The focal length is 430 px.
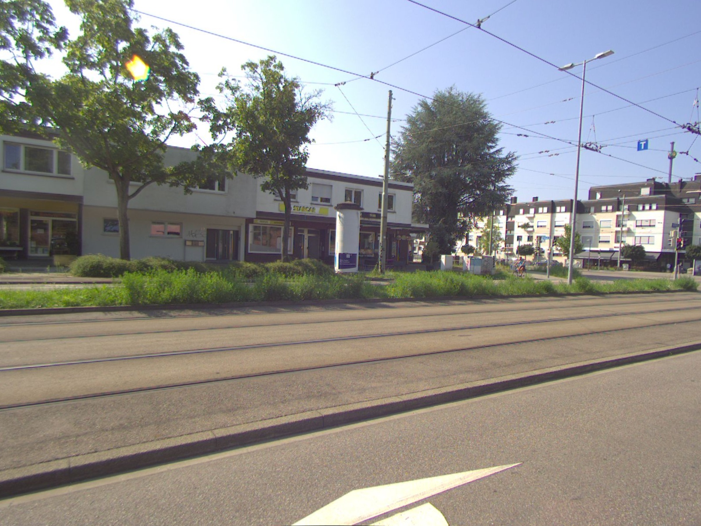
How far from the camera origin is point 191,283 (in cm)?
993

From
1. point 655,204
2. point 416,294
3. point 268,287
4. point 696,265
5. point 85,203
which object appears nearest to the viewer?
point 268,287

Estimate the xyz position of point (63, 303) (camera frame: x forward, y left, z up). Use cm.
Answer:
(837, 571, -78)

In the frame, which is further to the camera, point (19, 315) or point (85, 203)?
point (85, 203)

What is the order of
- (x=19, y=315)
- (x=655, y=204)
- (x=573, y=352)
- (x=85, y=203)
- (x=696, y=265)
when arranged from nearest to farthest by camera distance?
(x=573, y=352) < (x=19, y=315) < (x=85, y=203) < (x=696, y=265) < (x=655, y=204)

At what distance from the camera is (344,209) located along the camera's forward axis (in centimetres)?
2488

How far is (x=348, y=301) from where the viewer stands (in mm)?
11972

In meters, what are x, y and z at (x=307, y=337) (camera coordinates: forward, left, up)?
(7.32, 0.74, -1.22)

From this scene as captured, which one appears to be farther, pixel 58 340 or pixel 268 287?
pixel 268 287

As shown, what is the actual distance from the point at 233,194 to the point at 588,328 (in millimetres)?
23103

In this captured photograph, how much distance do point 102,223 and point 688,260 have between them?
3099 inches

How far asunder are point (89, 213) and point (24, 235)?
11.3ft

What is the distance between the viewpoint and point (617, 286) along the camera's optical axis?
70.6 feet

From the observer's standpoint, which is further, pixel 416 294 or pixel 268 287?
pixel 416 294

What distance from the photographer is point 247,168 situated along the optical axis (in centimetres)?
2325

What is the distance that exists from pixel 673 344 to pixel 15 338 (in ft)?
37.4

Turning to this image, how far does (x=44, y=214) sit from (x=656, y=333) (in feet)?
93.6

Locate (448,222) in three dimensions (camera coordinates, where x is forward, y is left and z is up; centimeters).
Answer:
(4773, -1073, 424)

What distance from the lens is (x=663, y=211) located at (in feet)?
249

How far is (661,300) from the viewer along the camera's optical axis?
16.9m

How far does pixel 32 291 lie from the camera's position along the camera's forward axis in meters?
8.63

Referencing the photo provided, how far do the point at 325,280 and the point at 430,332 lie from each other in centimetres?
533

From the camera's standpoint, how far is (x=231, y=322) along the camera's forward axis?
26.8 feet
